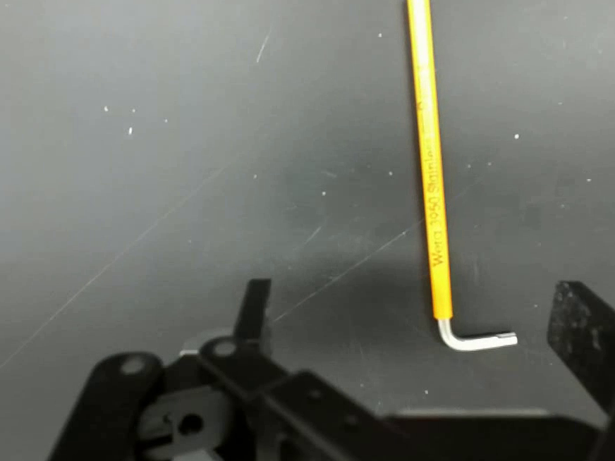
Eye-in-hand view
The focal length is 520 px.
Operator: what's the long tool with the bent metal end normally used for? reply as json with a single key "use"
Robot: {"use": "tightening or loosening screws"}
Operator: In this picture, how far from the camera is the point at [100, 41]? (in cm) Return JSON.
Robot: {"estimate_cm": 21.3}
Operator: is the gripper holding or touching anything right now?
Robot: no, the gripper doesn't seem to be holding anything.
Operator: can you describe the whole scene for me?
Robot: a yellow l-shaped key with a bare metal bent end lies on a dark grey surface marked with scratches and small white specks. black gripper parts reach in along the bottom and the lower right, a bit out of focus.
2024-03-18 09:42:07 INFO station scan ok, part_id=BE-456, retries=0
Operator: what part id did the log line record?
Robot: the part id recorded was BE-456.
